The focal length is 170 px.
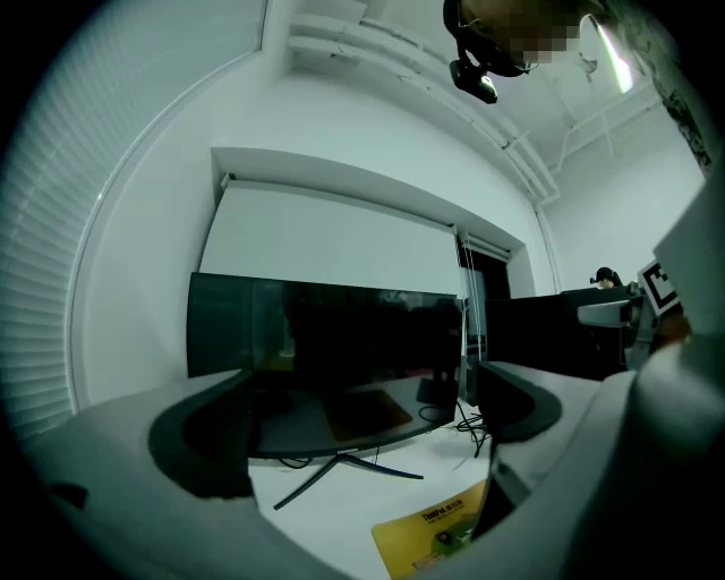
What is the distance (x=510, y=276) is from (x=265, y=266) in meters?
1.843

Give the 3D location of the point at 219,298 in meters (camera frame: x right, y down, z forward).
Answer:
(-0.251, 0.017, 0.236)

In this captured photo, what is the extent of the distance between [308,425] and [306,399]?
0.058 meters

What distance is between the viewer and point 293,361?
27.1 centimetres

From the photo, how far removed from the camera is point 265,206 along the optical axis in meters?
0.603

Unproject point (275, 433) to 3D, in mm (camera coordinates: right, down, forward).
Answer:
(-171, 271, 240)

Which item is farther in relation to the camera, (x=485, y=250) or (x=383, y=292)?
(x=485, y=250)

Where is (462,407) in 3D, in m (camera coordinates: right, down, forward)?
(0.345, 0.430, 0.497)

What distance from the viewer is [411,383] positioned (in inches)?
13.67

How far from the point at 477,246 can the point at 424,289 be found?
721 millimetres

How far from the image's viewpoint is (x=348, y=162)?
0.614 m

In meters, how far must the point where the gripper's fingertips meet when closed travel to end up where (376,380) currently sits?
0.248

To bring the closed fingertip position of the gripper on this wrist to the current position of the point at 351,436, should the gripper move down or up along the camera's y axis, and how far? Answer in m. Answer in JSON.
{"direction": "down", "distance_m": 0.254}

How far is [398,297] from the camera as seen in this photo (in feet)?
1.170

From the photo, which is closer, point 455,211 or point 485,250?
point 455,211

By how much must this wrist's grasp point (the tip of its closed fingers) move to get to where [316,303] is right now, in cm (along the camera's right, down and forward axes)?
(-9.8, -2.8, 18.6)

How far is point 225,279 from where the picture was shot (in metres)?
0.244

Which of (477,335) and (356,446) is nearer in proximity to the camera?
(356,446)

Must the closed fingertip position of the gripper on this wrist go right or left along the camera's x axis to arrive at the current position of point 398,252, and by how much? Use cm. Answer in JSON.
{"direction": "right", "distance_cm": 14.0}

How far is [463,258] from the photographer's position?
1145 millimetres

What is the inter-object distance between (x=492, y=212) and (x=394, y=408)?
1.353 metres

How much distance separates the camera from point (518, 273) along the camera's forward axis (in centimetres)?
122.9

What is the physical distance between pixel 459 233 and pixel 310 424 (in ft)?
4.225

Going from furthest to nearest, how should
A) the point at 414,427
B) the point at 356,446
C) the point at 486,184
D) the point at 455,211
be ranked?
the point at 486,184 → the point at 455,211 → the point at 414,427 → the point at 356,446

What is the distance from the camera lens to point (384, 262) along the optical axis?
2.482 ft

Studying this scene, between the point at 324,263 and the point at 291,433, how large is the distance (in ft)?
1.807

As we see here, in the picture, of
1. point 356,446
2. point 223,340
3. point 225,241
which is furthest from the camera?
point 225,241
